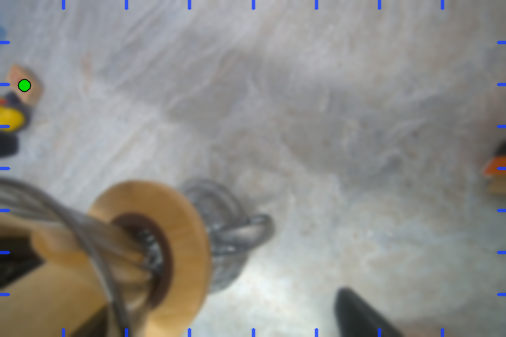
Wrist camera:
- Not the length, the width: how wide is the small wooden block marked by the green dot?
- 3.5 centimeters
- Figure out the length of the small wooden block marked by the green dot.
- 6.5 centimeters
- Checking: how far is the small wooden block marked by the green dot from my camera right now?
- 31.5 centimeters
